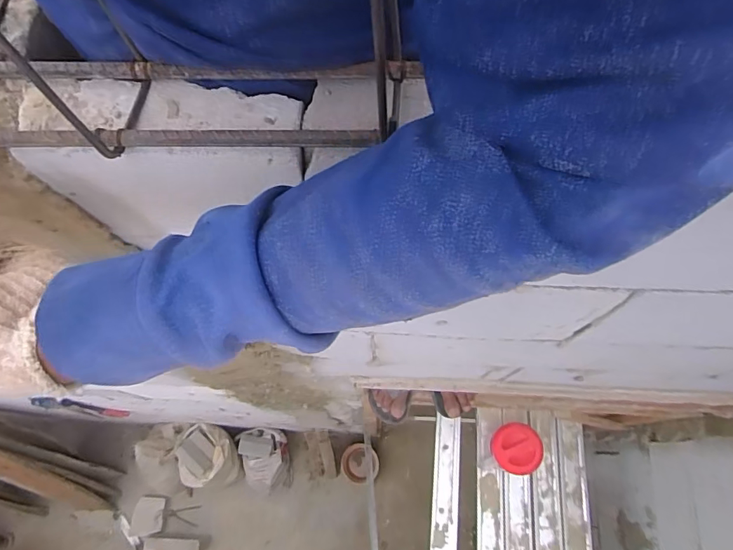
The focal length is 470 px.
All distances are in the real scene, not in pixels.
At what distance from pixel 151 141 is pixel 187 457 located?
2.577 meters

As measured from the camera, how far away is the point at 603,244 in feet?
0.552

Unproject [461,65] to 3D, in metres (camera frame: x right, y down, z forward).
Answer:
(0.029, -0.064, 0.142)

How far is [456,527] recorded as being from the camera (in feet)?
4.302

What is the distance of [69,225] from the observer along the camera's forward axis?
349mm

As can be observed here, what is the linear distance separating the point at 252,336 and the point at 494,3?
0.153 m

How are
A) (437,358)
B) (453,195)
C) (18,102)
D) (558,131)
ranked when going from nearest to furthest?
1. (558,131)
2. (453,195)
3. (18,102)
4. (437,358)

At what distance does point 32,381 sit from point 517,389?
931 millimetres

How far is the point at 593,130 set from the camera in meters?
0.133

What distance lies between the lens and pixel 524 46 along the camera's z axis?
0.413ft

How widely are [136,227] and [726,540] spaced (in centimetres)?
145.5

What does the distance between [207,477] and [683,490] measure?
214.1 cm

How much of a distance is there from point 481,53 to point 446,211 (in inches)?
2.02

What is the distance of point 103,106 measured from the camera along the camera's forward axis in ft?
0.941

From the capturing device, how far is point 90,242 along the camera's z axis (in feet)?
1.214

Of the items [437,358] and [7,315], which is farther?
[437,358]

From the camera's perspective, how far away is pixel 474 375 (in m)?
0.912

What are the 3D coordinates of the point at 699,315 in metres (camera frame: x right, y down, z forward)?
(0.383, 0.047, 0.536)

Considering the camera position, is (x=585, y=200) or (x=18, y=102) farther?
(x=18, y=102)

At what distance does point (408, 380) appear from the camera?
1.010 m

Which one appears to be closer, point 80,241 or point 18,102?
point 18,102

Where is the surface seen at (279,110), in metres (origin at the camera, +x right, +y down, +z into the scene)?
(-0.053, -0.099, 0.282)

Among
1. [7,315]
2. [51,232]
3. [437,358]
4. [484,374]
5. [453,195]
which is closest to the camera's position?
[453,195]
